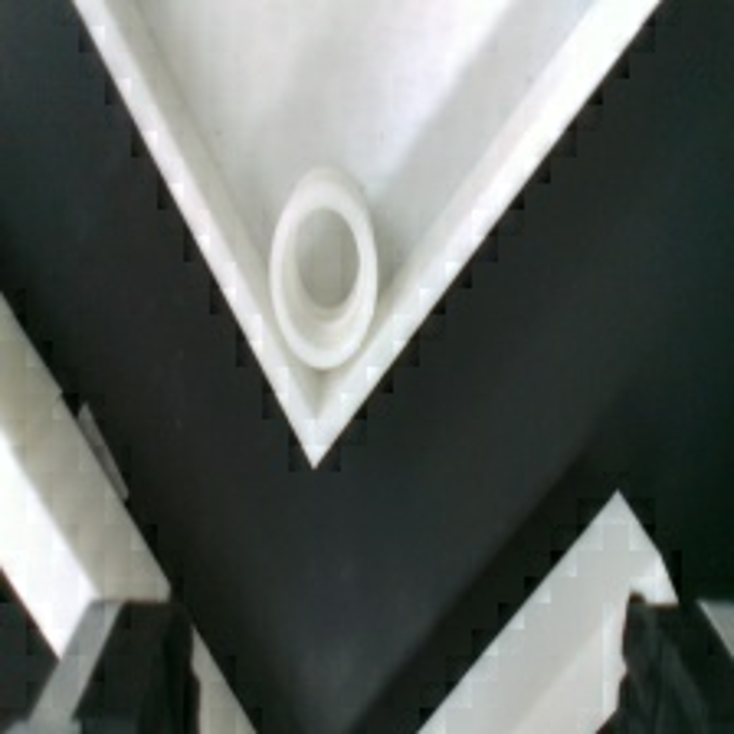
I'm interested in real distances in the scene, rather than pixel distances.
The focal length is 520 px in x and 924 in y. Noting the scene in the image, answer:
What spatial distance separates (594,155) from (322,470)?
0.384 feet

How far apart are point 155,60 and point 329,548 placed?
114 mm

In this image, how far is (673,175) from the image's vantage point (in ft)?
0.610

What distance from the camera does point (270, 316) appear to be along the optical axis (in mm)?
161

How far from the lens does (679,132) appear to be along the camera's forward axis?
0.602ft

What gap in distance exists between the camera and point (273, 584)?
0.667ft

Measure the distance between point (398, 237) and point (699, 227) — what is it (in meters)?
0.111

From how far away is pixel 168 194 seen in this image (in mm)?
178

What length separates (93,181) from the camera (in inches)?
6.92

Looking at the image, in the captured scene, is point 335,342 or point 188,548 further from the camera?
point 188,548

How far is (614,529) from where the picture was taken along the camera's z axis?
19.0 centimetres

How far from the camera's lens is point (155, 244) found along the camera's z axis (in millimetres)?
180

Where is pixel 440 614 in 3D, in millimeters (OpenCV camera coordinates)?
(28, 58, 209)

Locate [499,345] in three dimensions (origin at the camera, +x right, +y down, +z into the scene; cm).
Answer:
(4.7, -0.3, 19.2)

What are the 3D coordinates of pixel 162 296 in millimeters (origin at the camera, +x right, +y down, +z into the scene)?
(-74, -13, 183)

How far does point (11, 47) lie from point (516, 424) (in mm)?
189

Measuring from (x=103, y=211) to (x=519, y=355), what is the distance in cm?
15.0

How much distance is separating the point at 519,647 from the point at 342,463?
7.7cm

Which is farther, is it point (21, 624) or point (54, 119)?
point (21, 624)

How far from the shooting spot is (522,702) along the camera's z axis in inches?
7.40

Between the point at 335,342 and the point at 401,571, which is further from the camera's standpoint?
the point at 401,571
